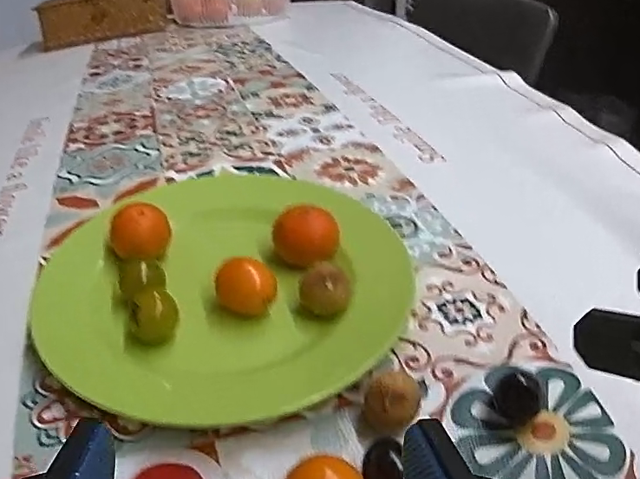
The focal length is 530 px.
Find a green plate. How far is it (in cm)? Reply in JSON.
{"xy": [223, 372], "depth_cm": 25.9}
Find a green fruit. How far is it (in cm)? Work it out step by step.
Location: (151, 308)
Edge pixels: (153, 288), (153, 344)
Span in pixels = 344 - 288 = 56 px
True span ≈ 2.9 cm
Distance from the camera = focal length · true span / span in pixels = 530 · 2.9 / 56 = 27.4 cm
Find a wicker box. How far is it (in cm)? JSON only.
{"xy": [117, 11], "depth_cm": 90.2}
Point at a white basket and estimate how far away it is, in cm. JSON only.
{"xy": [223, 0], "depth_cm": 91.6}
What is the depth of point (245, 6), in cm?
93.7
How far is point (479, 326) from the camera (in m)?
0.28
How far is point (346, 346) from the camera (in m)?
0.25
